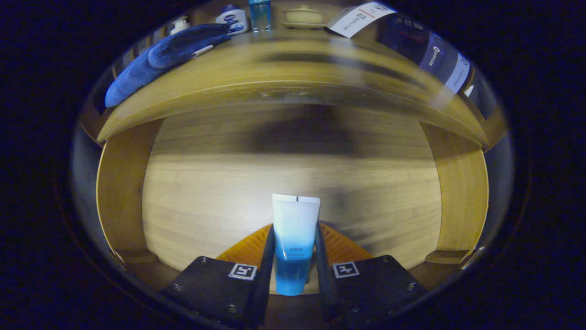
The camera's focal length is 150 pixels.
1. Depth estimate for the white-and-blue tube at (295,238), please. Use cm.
approximately 11.5 centimeters
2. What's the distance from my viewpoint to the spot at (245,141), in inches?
approximately 7.8 inches
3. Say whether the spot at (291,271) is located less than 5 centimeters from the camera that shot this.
no
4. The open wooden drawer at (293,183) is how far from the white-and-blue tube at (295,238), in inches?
approximately 3.1 inches
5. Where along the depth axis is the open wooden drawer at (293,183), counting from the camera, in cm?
approximately 17.7 centimeters
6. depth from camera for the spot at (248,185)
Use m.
approximately 0.175 meters
